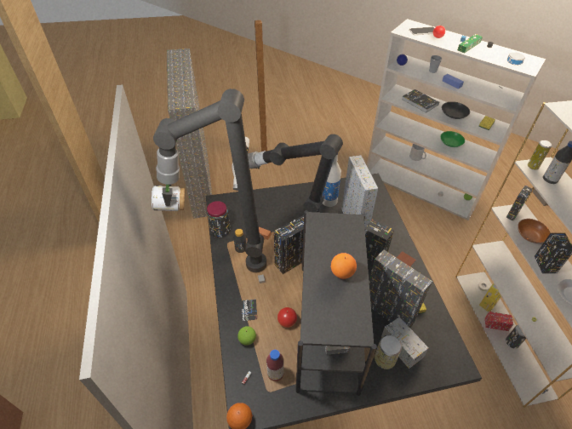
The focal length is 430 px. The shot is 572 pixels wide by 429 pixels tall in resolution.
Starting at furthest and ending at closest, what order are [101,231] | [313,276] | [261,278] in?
[261,278] > [313,276] > [101,231]

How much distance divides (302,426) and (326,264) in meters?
1.123

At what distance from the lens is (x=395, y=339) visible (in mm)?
1408

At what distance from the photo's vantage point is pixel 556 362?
1.925m

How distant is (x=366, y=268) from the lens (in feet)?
4.336

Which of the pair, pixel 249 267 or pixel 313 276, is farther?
pixel 249 267

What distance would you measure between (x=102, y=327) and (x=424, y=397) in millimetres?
1743

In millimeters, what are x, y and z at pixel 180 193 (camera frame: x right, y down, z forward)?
(-359, -71, 1483)

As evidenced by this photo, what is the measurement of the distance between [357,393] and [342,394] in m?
0.047

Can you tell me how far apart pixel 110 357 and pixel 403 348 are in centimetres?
91.3

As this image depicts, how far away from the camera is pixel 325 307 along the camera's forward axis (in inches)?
48.40

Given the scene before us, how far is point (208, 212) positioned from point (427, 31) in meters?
1.708

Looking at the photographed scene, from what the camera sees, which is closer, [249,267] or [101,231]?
[101,231]

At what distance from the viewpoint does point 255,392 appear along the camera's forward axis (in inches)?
55.29

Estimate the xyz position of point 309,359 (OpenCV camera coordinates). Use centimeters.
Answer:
(7.2, 43.9, 129.6)

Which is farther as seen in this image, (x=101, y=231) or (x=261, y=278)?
(x=261, y=278)

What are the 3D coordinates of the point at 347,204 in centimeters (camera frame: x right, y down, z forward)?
(27.0, -4.2, 185.6)

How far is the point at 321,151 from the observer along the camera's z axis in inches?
60.01

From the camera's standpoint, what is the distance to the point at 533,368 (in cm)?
222.3

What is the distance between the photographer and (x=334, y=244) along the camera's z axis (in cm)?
138.6

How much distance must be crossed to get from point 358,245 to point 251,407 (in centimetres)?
61.8

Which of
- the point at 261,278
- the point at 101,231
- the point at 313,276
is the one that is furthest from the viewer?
the point at 261,278

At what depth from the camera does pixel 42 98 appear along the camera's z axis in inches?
80.77
